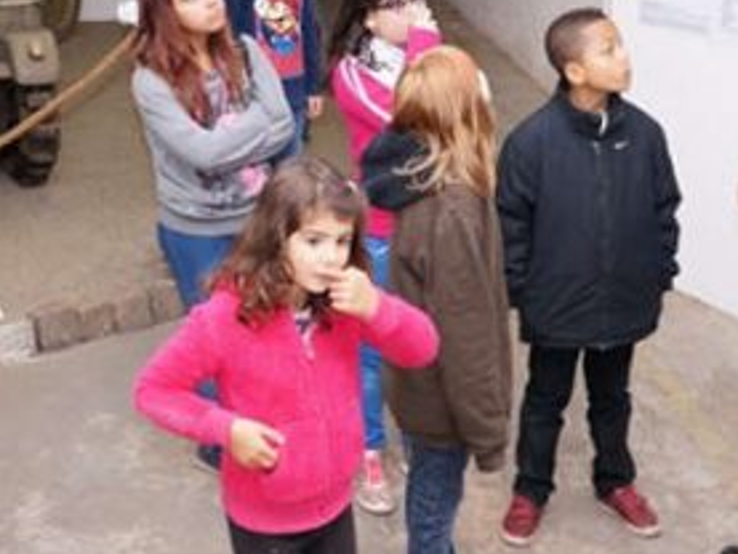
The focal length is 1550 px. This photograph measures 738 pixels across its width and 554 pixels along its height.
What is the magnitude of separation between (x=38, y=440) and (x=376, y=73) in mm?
1823

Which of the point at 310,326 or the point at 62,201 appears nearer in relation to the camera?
the point at 310,326

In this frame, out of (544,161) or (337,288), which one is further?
(544,161)

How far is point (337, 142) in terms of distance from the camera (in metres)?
8.36

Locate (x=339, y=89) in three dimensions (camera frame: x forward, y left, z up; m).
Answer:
(4.60, 0.09, 0.56)

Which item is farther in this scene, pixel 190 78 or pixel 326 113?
pixel 326 113

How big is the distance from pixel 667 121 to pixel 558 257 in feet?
8.45

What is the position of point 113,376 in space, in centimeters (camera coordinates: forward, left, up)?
(583, 96, -37)

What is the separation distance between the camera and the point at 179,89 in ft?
14.6

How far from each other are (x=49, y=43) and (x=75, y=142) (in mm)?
1053

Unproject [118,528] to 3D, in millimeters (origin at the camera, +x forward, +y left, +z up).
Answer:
(4785, 763, -764)

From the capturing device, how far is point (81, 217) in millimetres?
7147

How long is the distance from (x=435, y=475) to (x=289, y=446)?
762 millimetres

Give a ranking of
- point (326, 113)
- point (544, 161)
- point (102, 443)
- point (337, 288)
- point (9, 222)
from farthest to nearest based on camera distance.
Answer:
point (326, 113) → point (9, 222) → point (102, 443) → point (544, 161) → point (337, 288)

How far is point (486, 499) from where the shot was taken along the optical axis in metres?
4.94

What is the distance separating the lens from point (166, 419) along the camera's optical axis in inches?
121

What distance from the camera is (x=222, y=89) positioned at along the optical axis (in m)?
4.51

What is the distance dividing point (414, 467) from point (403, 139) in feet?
2.66

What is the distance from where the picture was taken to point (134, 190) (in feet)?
24.8

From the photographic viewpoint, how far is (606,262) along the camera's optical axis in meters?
4.24

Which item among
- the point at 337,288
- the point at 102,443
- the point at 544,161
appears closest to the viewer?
the point at 337,288

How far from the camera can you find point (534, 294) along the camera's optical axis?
4.29 meters

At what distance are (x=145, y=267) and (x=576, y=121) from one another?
2.79 m
